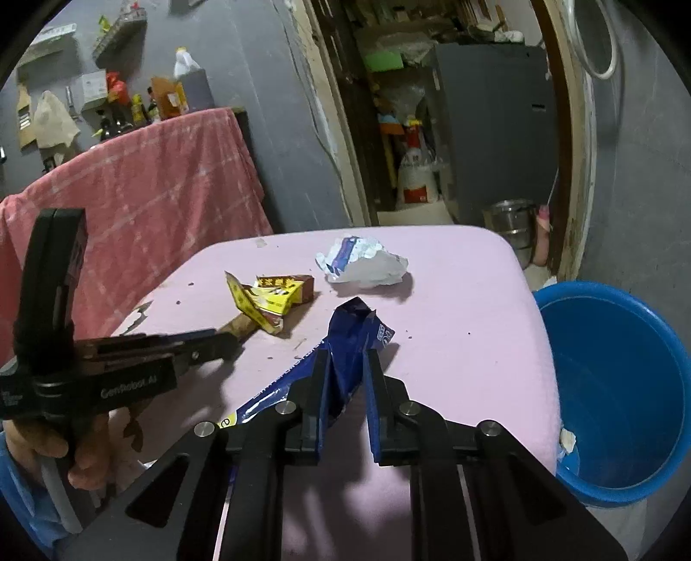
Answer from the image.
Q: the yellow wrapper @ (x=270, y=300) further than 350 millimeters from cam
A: no
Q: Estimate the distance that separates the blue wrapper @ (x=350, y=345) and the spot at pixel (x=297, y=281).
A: 9.8 centimeters
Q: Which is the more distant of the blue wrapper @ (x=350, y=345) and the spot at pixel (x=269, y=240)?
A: the spot at pixel (x=269, y=240)
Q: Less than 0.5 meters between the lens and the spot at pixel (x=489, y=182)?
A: no
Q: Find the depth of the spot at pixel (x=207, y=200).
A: 48.0 centimeters
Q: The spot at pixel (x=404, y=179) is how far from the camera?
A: 147.7 centimeters
